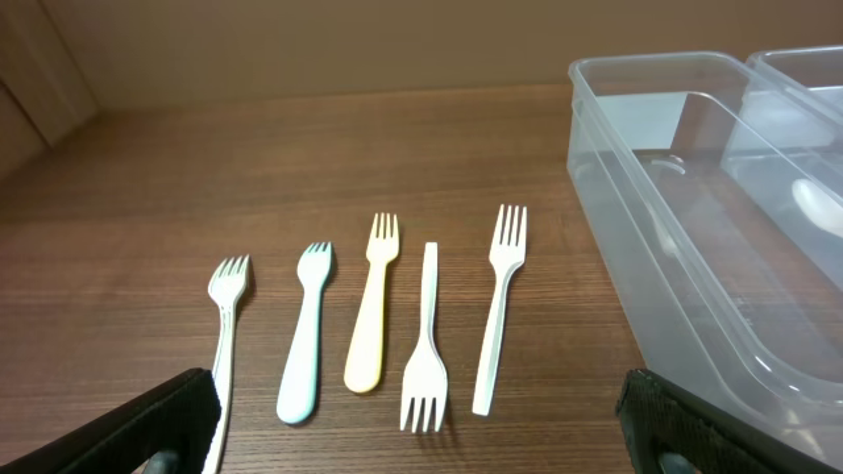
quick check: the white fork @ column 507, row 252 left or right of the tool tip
right
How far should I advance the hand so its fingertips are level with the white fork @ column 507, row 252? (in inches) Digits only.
8.9
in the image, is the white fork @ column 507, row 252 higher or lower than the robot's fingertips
higher
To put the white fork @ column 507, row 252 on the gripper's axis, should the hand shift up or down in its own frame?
down
